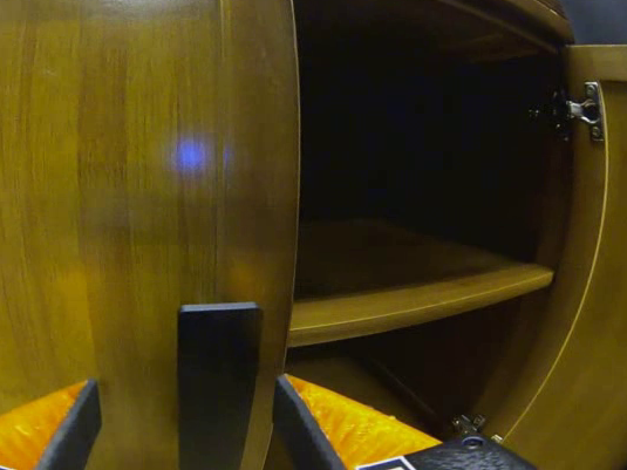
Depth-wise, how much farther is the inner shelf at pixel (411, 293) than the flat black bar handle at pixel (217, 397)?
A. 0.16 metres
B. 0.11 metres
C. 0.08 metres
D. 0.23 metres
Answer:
C
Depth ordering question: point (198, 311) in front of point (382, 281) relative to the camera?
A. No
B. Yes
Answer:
B
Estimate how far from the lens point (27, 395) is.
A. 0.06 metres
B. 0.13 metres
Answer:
B
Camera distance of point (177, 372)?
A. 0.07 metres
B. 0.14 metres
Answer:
B
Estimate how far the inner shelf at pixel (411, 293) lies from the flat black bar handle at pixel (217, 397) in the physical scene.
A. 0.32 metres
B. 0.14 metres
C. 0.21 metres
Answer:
B
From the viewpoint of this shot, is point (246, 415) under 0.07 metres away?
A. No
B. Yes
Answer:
A
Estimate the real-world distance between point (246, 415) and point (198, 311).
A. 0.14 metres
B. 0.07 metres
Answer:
B
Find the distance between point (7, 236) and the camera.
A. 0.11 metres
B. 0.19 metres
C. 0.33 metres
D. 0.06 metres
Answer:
A
